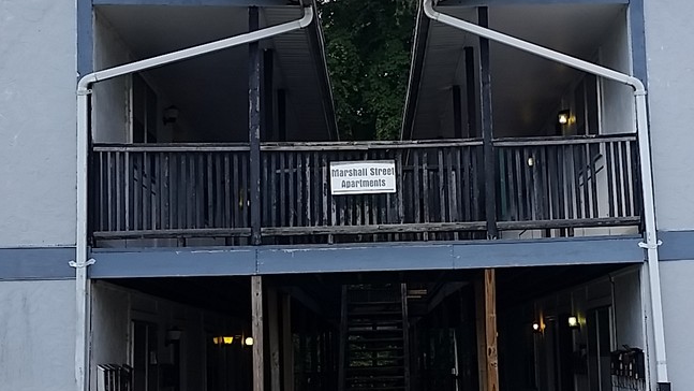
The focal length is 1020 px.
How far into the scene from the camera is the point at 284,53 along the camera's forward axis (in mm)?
12303

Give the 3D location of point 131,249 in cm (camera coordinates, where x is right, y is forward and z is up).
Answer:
(-199, 968, -51)

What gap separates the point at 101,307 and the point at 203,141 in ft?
25.0

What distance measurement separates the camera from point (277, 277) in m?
10.9

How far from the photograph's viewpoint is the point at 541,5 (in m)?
10.2

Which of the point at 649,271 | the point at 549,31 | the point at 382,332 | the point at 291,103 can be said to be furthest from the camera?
the point at 382,332

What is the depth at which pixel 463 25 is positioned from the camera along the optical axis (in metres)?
9.76

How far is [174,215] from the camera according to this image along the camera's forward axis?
10560 mm

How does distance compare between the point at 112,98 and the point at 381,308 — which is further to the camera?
the point at 381,308

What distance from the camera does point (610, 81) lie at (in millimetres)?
11291

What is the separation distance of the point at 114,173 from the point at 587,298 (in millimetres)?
5905

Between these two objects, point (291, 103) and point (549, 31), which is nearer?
point (549, 31)

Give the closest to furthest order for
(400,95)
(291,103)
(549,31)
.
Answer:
(549,31) < (291,103) < (400,95)

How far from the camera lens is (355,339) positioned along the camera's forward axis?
19305 mm

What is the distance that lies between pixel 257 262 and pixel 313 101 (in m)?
6.09

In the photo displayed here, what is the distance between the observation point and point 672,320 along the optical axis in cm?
937

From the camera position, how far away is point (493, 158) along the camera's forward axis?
9.79m

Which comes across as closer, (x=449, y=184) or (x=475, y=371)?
(x=449, y=184)

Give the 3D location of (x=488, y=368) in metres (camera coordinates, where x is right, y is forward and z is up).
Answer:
(1.34, 9.55, -1.64)

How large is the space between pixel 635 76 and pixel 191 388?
310 inches

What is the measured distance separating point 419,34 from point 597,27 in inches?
77.9

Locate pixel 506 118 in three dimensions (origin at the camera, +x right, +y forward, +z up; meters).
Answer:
(2.51, 15.90, 1.21)

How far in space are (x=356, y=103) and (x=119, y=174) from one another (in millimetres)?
15676
